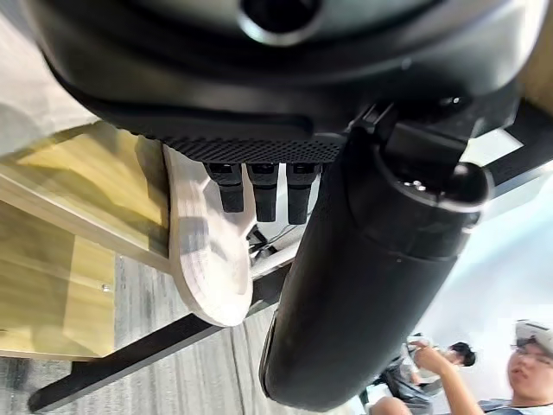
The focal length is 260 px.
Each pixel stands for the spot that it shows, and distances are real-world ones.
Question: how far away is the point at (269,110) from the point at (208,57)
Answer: approximately 14 millimeters

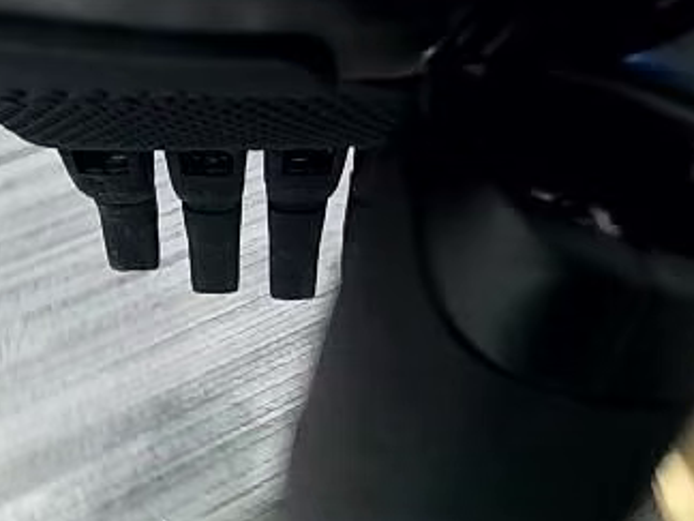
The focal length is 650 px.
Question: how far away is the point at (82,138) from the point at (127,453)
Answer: approximately 507 millimeters

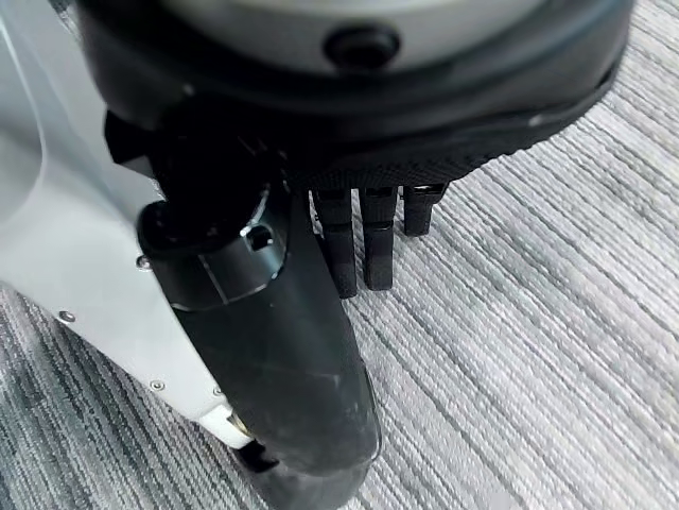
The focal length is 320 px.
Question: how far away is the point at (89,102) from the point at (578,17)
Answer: approximately 147 millimeters

